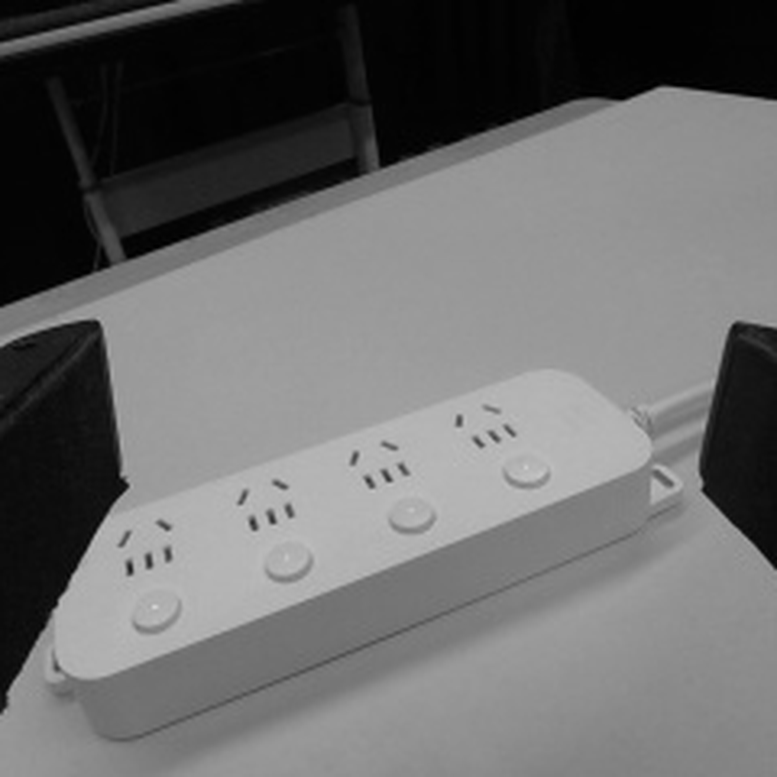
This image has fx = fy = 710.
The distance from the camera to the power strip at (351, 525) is 0.232 m.
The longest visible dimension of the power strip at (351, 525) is 0.205 m.
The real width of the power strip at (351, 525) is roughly 0.074 m.
